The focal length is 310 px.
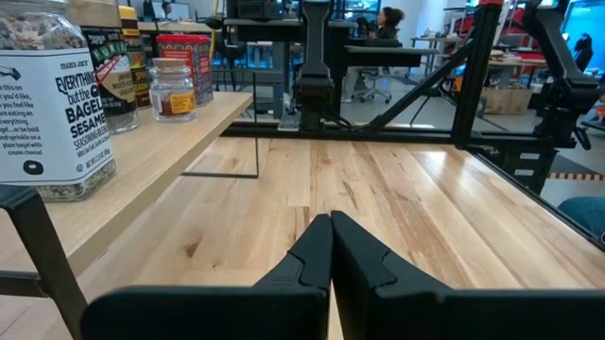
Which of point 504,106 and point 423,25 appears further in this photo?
point 423,25

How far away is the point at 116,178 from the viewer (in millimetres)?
193

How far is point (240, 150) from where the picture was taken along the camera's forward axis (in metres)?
0.708

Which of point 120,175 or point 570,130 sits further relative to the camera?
point 570,130

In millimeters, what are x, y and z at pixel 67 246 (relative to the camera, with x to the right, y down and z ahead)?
(-103, 32, 132)

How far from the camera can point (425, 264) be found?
365mm

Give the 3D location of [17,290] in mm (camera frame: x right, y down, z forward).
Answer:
(-113, 46, 120)

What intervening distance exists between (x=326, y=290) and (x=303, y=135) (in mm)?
755

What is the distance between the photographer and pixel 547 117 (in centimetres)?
78.8

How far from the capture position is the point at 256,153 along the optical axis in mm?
681

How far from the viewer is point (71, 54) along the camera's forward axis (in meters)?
0.150

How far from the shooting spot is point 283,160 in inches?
26.02

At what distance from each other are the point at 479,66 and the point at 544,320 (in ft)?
2.588

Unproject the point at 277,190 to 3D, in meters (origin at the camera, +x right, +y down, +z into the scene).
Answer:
(-0.048, 0.030, 0.535)

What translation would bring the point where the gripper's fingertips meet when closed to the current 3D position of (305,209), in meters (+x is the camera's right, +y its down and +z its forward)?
(-0.009, 0.038, 0.371)

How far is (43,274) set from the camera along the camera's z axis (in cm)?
11.5

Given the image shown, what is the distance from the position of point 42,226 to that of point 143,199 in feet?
0.236

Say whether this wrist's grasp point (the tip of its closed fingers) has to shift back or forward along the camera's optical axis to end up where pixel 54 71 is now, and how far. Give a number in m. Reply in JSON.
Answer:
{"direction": "forward", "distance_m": 0.033}

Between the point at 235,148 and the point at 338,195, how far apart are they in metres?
0.311

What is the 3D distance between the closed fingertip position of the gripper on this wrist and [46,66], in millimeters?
149

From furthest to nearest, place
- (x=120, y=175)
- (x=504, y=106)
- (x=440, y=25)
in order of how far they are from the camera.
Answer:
(x=440, y=25) > (x=504, y=106) > (x=120, y=175)

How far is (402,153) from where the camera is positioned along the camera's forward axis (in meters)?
0.727

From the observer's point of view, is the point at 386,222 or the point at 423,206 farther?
the point at 423,206

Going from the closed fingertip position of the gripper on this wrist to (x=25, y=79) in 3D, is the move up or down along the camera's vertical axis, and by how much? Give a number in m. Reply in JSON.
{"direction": "up", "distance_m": 0.062}

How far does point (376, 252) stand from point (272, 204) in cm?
42.4

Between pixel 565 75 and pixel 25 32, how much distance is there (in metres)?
1.010

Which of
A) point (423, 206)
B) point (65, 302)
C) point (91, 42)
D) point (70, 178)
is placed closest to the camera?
point (65, 302)
